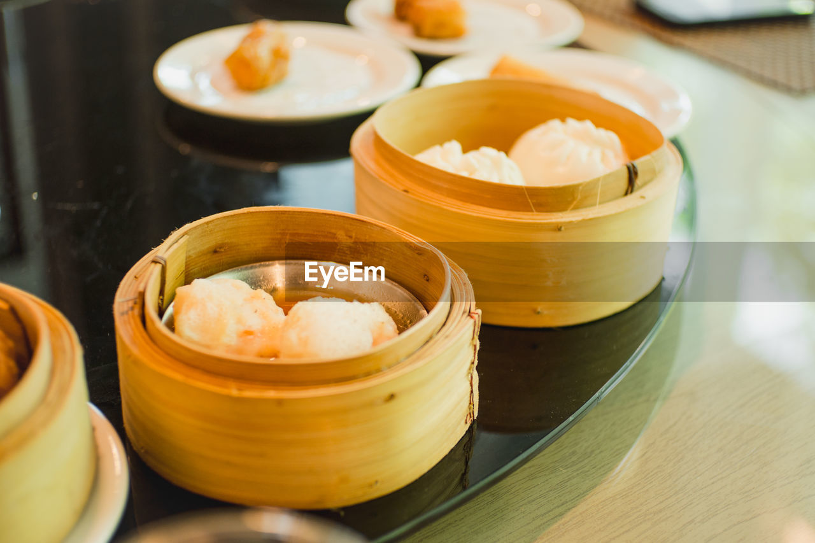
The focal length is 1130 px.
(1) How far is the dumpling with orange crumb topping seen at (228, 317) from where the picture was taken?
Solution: 43.4 cm
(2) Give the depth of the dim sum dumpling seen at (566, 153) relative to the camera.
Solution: 53.8 cm
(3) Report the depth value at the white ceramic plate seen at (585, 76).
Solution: 74.9 cm
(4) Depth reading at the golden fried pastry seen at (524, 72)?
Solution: 66.2 cm
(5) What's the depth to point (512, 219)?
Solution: 48.4 cm
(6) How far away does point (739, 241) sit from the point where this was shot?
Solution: 63.1 cm
